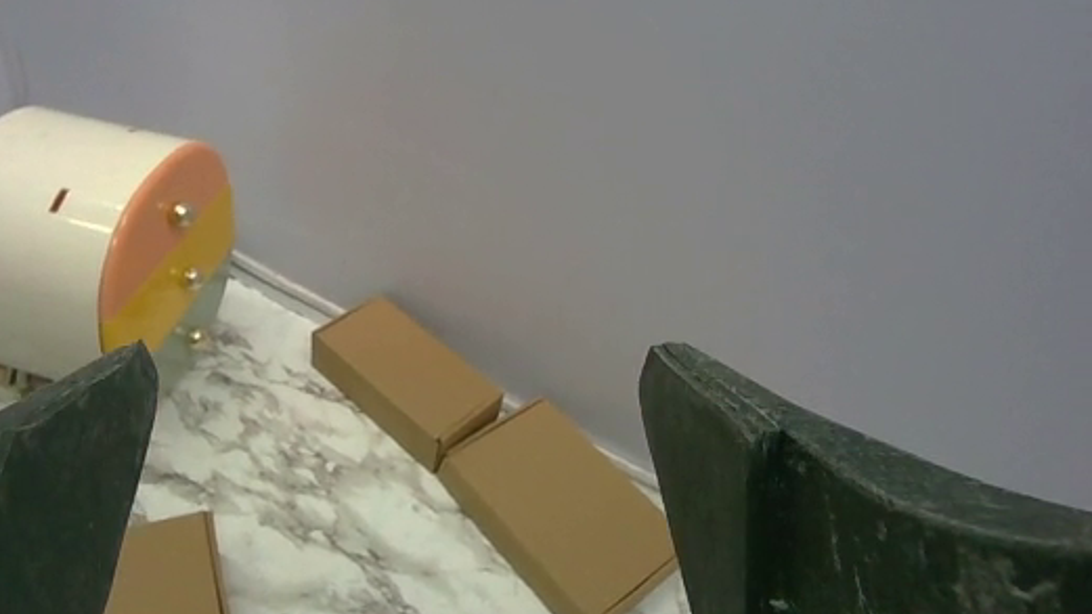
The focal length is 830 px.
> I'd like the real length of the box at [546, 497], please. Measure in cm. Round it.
20
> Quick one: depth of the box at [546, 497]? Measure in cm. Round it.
74
